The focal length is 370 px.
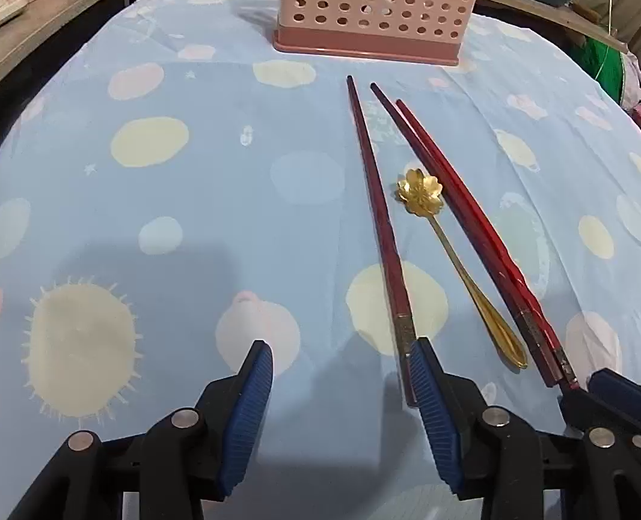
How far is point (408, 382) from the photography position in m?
0.14

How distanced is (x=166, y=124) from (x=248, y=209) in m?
0.10

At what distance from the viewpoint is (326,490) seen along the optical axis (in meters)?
0.12

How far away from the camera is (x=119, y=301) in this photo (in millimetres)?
150

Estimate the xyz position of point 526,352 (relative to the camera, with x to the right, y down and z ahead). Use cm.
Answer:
(9.7, 4.5, 15.2)

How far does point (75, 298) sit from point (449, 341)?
0.17 m

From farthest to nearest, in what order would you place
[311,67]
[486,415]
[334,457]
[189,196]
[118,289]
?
[311,67] > [189,196] > [118,289] > [334,457] > [486,415]

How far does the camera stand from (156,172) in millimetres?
195

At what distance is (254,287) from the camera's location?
162 millimetres

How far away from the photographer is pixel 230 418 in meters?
0.08

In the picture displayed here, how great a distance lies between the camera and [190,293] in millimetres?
157

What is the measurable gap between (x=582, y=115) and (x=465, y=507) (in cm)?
38.1

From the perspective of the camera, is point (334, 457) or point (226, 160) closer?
point (334, 457)

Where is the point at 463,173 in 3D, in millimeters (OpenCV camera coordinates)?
(89, -54, 216)

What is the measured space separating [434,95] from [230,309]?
231 mm

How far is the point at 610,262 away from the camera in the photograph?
0.615 feet

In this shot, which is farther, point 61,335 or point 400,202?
point 400,202

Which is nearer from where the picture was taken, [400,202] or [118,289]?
[118,289]

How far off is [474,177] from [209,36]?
0.28 metres

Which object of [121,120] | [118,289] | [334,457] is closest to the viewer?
[334,457]

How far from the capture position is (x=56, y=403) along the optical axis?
120mm

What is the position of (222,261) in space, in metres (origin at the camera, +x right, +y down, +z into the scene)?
(-0.046, 0.001, 0.167)

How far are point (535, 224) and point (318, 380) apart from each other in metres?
0.16
